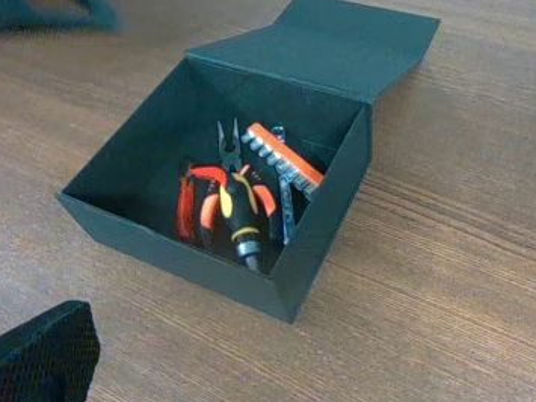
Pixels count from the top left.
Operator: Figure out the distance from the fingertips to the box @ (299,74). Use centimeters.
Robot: roughly 38.2 centimeters
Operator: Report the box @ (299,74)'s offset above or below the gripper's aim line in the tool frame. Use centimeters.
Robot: 5.7 centimeters down
